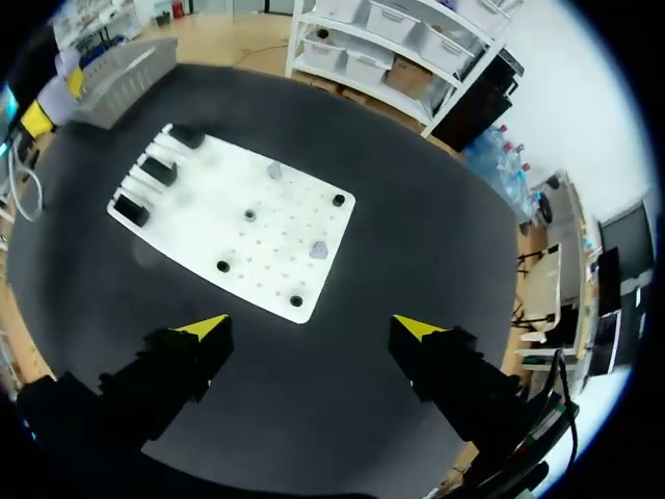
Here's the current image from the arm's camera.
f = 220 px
Input: Based on this photo, what's the distance between the surface at 364,381 and the surface at 311,216?
Output: The surface at 311,216 lies at a distance from the surface at 364,381 of about 19.9 centimeters.
Input: Compute the depth of the surface at 311,216 in camera coordinates.
Output: The surface at 311,216 lies at roughly 24.2 centimeters from the camera.
Input: How much distance separates the camera from the surface at 436,252?
Output: The camera depth at the surface at 436,252 is 27.4 centimeters.
Input: Compared with the surface at 364,381, is the surface at 393,334 farther from the camera?
Output: no
Input: In terms of depth, which comes first from the camera: the surface at 327,149 or the surface at 372,353?
Output: Of the two, the surface at 327,149 and the surface at 372,353, the one nearest the camera is the surface at 372,353.
Input: Estimate the camera's range to the surface at 219,236.
Output: The camera is separated from the surface at 219,236 by 21.6 centimeters.
Input: distance between the surface at 219,236 and the surface at 372,353?
Output: The Euclidean distance from the surface at 219,236 to the surface at 372,353 measures 21.2 centimeters.
